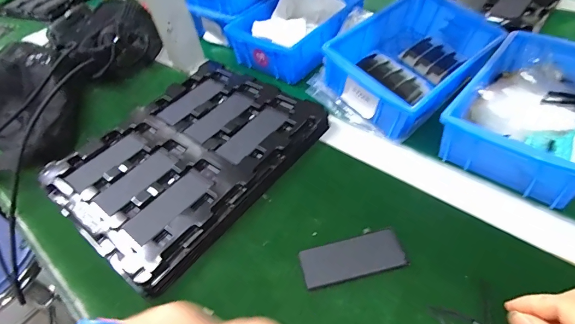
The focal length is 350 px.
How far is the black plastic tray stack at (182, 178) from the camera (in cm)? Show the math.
Edges: (130, 284), (315, 102)
Real size ~ 31.3 cm
Apparent size = sqrt((315 - 130)**2 + (284 - 102)**2) = 260 px
Distance from the camera = focal length * real size / apparent size = 350 * 31.3 / 260 = 42.1 cm
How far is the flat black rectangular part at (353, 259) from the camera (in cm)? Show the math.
Edges: (302, 271), (400, 245)
Real size ~ 9.3 cm
Apparent size = sqrt((400 - 302)**2 + (271 - 245)**2) = 101 px
Distance from the camera = focal length * real size / apparent size = 350 * 9.3 / 101 = 32.2 cm
